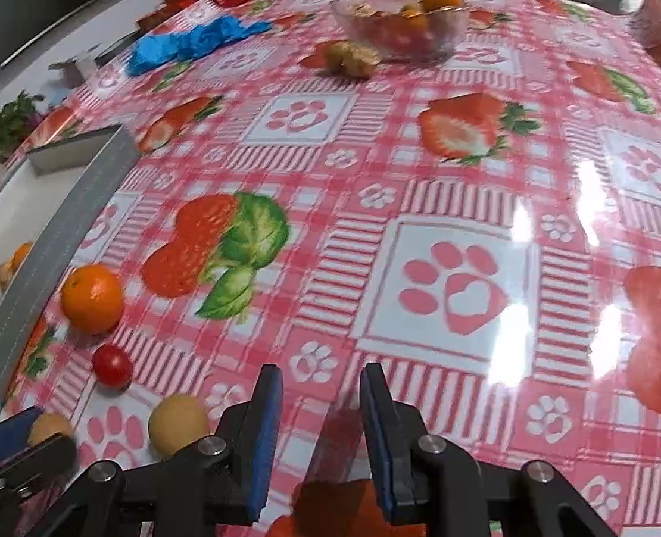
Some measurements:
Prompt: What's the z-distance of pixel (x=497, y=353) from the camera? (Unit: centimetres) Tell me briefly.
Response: About 13.0 centimeters from the camera.

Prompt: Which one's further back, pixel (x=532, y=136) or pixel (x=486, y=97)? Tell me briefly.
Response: Pixel (x=486, y=97) lies farther out.

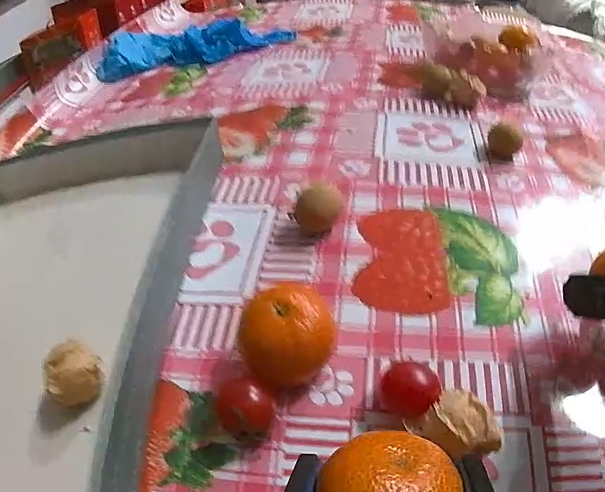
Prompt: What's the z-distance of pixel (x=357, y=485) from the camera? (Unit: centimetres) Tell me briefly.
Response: About 8.5 centimeters from the camera.

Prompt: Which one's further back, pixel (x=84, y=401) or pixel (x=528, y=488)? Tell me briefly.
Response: Pixel (x=84, y=401) lies farther out.

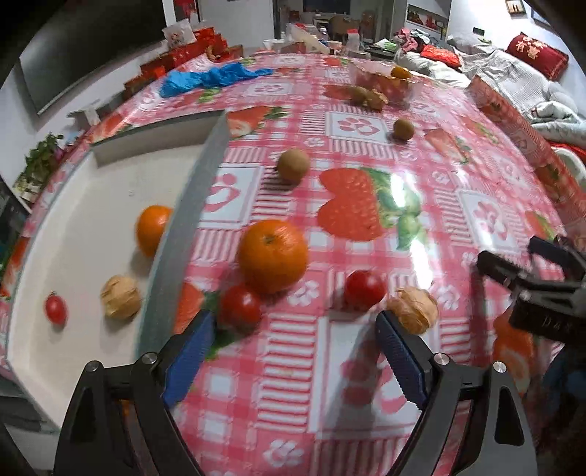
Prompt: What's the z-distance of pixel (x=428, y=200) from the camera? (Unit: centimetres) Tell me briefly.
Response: About 16.5 centimeters from the camera.

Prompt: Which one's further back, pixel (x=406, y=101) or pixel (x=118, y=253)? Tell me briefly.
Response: Pixel (x=406, y=101) lies farther out.

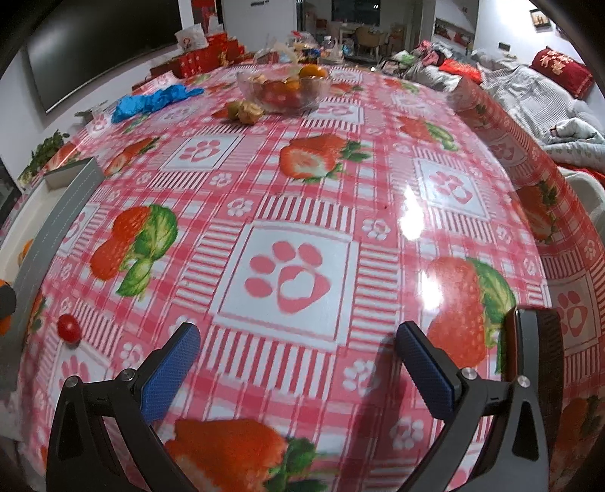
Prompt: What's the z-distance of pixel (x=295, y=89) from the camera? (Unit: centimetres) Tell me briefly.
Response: About 22.1 centimeters from the camera.

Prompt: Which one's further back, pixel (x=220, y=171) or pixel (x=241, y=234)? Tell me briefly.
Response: Pixel (x=220, y=171) lies farther out.

